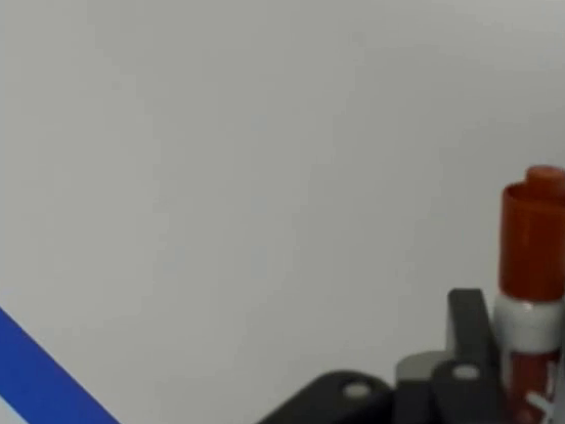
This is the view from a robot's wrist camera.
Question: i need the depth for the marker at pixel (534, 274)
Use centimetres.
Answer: around 15.7 centimetres

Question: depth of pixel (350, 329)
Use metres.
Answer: around 0.212 metres

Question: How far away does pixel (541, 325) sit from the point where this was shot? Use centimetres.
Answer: around 16.0 centimetres

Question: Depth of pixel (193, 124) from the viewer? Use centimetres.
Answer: around 22.4 centimetres

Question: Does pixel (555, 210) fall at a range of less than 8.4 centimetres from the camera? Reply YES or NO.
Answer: NO

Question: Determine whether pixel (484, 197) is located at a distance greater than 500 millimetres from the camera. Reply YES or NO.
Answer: NO

